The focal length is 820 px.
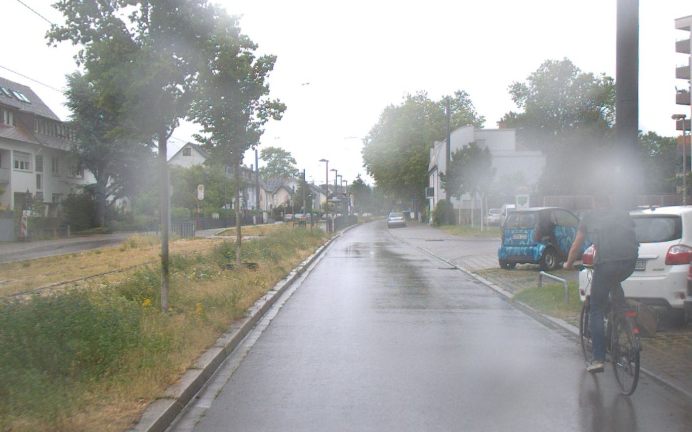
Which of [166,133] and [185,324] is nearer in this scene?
[185,324]

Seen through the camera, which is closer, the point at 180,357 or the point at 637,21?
the point at 180,357

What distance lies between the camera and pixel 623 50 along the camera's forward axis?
14.8m

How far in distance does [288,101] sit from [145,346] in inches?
401

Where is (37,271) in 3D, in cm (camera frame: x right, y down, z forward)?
(-856, 149, 2298)

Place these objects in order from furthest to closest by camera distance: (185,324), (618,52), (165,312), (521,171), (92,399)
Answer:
(521,171)
(618,52)
(165,312)
(185,324)
(92,399)

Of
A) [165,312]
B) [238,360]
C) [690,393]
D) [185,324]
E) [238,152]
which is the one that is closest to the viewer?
[690,393]

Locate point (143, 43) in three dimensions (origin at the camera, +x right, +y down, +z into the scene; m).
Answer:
(-2.56, -2.08, 10.43)

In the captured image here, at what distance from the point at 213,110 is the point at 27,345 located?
11900 mm

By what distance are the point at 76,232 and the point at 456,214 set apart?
33.2m

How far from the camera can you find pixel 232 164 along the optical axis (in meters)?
17.9

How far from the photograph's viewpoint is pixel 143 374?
691 cm

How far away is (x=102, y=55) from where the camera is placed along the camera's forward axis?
951cm

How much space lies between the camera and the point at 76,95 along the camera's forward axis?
208 ft

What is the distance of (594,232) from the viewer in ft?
23.8

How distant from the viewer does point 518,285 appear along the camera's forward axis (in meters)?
16.8

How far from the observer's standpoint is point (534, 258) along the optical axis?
20.2 meters

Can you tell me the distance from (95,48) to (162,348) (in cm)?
356

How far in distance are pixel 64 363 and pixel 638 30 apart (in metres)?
11.9

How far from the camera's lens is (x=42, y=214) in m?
53.6

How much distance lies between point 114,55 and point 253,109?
8.36 metres

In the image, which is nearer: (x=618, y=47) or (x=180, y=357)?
(x=180, y=357)

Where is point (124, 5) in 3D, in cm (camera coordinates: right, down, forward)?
(-266, -240, 990)
